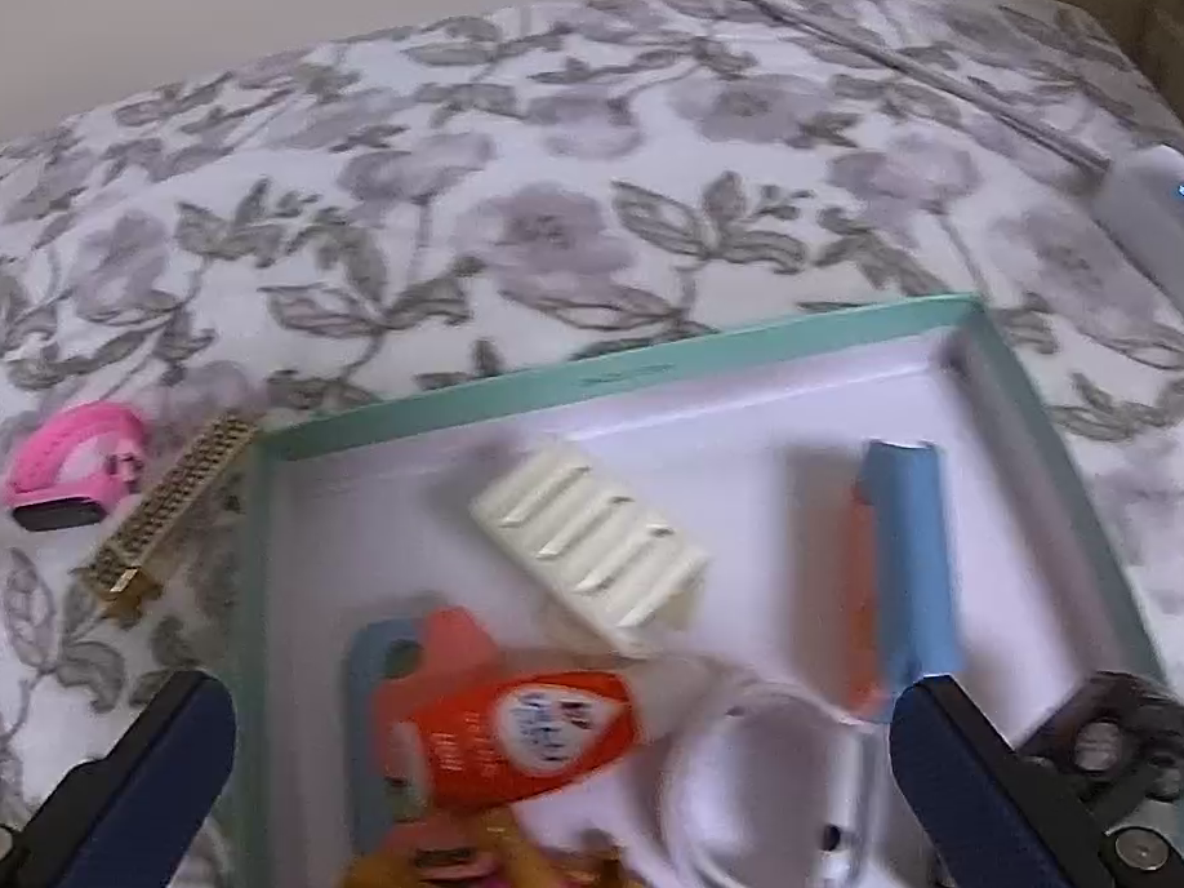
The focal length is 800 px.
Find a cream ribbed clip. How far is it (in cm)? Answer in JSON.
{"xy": [590, 544], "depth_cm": 17.3}
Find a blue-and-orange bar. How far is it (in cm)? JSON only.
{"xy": [904, 568], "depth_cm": 16.4}
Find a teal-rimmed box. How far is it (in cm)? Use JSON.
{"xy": [1032, 416], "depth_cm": 20.0}
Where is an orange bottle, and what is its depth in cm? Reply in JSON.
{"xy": [528, 728], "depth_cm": 16.2}
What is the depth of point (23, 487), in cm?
25.8
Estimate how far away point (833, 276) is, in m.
0.269
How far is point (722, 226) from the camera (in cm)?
29.1
